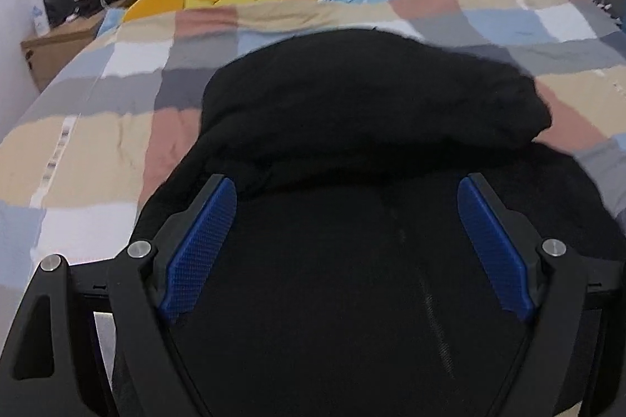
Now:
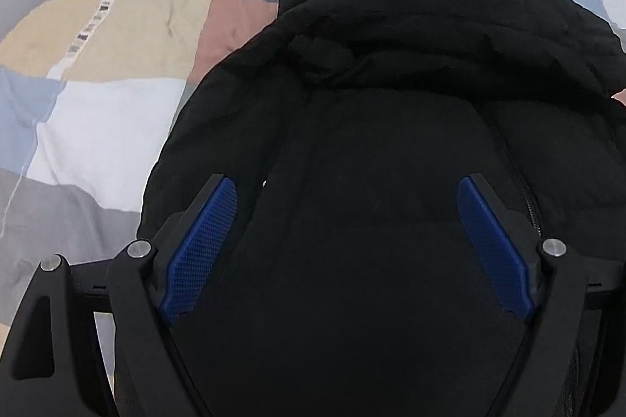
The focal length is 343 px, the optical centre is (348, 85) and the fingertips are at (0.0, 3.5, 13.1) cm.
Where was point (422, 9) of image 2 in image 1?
[305, 121]
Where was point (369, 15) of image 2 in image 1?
[260, 136]
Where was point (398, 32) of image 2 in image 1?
[289, 145]
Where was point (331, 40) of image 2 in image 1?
[236, 161]
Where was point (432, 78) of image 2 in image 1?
[330, 176]
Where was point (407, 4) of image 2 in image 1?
[288, 120]
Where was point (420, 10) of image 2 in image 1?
[303, 123]
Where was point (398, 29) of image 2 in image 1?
[288, 143]
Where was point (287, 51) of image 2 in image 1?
[205, 173]
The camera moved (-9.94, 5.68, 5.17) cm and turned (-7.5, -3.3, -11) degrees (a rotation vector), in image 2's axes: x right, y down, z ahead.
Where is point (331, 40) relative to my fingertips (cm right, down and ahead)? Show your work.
Match in image 1: (236, 161)
Lens distortion: too large to triangulate
Estimated depth ≈ 33.5 cm
Right of the camera = (x − centre x) × depth / focal length = (331 − 348) × 33.5 / 343 = -1.7 cm
Down from the camera = (y − centre y) × depth / focal length = (40 − 85) × 33.5 / 343 = -4.4 cm
Offset = (right, down, depth) − fingertips = (-1.7, -4.4, 33.5) − (0.0, 3.5, 13.1) = (-1.7, -7.9, 20.4) cm
Would closing now pinch that exact spot? no
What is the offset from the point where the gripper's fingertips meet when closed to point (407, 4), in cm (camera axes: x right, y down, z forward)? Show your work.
Match in image 1: (288, 120)
Lens distortion: small
Without the rotation = (288, 120) rotated by (7.5, 3.3, 11) degrees = (307, 65)
Parallax in x = 307 − 407 = -100 px
Pixels from centre = 307 − 348 = -41 px
Depth = (focal length × move right − pixels from centre × move ahead) / parallax = (343 × (-9.94) − (-41) × 5.17) / (-100) = (-3409.42 − (-211.97)) / (-100) = -3197.45 / (-100) = 32.0 cm
Right of the camera ≈ 5.6 cm
Down from the camera ≈ -7.8 cm
Offset = (right, down, depth) − fingertips = (5.6, -7.8, 32.0) − (0.0, 3.5, 13.1) = (5.6, -11.3, 18.9) cm
Would closing now pinch that exact spot? no
